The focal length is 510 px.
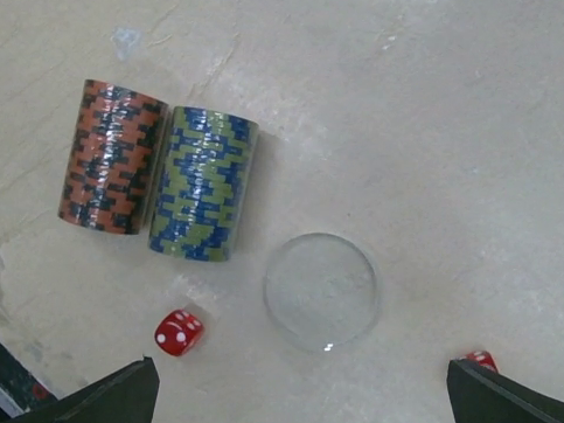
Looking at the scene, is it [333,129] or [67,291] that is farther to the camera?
[67,291]

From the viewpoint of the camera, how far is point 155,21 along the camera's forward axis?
10.71 inches

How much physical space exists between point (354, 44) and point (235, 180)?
0.088 metres

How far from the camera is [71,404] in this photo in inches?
3.89

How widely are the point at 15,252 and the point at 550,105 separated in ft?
0.951

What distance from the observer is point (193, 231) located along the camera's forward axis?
0.743 ft

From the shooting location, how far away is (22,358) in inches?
11.52

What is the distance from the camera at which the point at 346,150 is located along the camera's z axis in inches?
9.78

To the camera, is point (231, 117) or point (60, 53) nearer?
point (231, 117)

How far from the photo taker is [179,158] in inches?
8.95

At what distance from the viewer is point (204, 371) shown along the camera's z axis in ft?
0.873

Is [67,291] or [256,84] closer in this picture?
[256,84]

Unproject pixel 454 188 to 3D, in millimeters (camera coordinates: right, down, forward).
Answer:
(82, -11, 236)

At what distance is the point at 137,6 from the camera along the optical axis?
0.274 meters

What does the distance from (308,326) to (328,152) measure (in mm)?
87

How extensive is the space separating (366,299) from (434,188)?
0.204 feet

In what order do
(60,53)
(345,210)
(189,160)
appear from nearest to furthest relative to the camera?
(189,160), (345,210), (60,53)

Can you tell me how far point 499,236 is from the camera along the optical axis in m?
0.231

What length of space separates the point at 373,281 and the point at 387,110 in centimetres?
8.2

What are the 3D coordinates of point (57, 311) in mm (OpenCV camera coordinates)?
(-125, 56, 287)

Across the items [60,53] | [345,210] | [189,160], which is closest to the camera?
[189,160]

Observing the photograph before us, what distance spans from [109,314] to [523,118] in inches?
9.20

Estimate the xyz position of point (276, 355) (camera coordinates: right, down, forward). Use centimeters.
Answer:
(-0.3, 7.4, 25.6)
